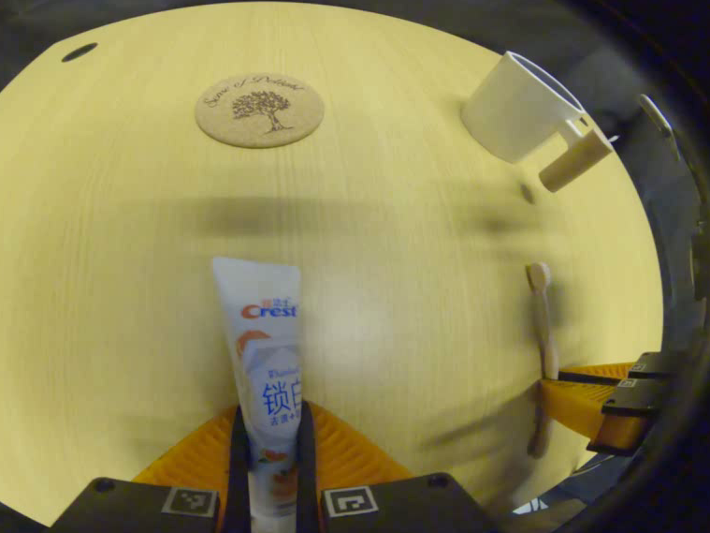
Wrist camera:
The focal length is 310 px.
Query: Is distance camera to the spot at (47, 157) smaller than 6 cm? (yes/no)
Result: no
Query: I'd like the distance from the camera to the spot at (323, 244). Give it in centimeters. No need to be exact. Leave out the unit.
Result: 17
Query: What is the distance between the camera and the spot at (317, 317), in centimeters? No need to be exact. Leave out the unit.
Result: 15
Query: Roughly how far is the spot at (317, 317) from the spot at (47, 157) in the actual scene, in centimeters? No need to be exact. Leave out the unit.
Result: 25
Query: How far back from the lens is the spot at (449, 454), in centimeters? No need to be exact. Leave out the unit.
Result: 15
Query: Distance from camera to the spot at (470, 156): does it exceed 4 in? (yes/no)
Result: yes
